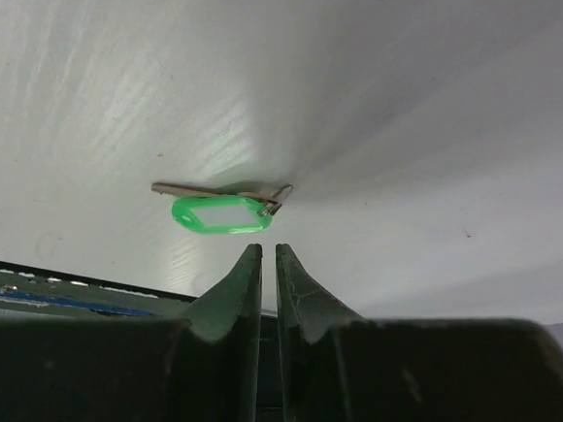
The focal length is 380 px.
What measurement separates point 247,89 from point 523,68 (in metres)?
0.075

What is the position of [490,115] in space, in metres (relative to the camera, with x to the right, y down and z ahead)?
(0.065, -0.030, 0.119)

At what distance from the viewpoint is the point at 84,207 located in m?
0.170

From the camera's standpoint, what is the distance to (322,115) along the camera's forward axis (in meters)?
0.117

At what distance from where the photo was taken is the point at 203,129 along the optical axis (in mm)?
122

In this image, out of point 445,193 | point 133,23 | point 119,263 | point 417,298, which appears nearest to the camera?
point 133,23

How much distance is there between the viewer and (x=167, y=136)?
0.125 metres

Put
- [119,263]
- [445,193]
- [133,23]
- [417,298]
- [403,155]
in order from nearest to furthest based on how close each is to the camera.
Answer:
[133,23], [403,155], [445,193], [119,263], [417,298]

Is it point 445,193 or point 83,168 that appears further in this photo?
point 445,193

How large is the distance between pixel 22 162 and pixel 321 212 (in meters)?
0.123

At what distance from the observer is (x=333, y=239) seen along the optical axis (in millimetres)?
206

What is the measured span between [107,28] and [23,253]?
0.626ft

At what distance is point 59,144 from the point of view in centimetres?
12.8

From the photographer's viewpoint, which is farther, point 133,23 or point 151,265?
point 151,265

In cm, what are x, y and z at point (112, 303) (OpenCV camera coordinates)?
(-14.5, 7.9, 32.1)

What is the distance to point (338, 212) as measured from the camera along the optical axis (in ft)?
0.583

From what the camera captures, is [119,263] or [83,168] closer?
[83,168]

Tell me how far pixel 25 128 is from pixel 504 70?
145 mm

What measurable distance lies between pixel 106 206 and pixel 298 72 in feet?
0.372

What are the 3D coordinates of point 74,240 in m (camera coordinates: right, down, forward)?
(-0.114, 0.016, 0.204)

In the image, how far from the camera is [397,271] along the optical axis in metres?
0.258

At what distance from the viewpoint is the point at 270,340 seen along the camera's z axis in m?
0.386
